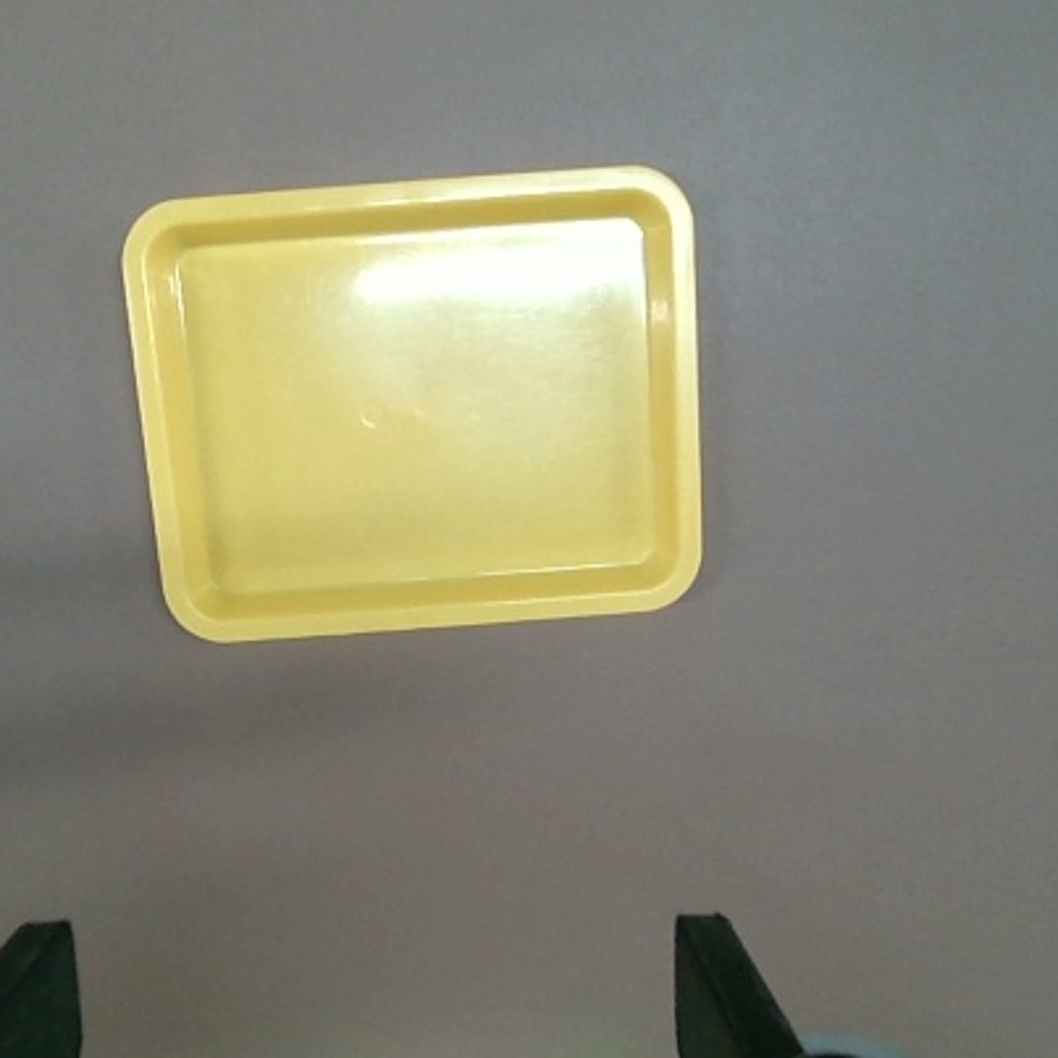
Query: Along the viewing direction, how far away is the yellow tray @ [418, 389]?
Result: 629 millimeters
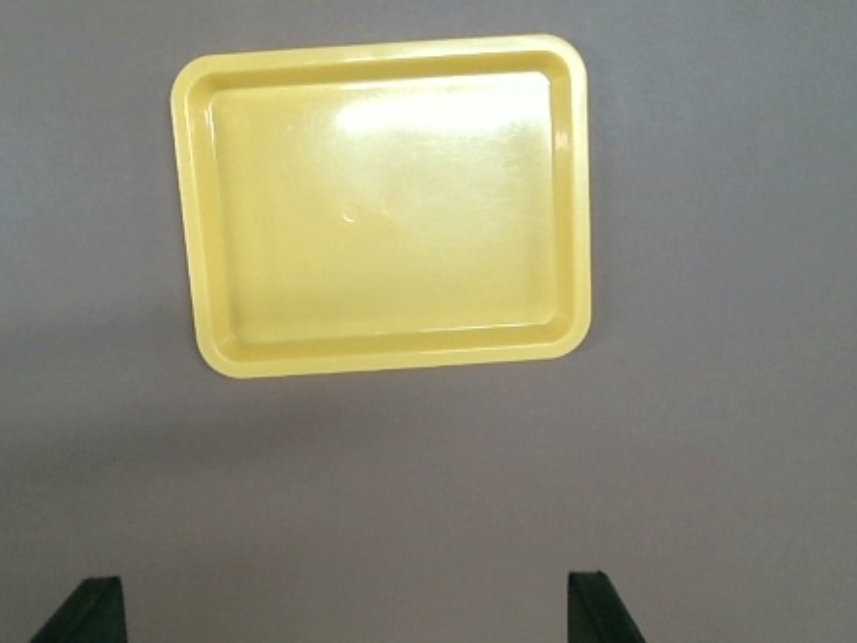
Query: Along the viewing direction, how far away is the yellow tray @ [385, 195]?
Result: 638 millimeters
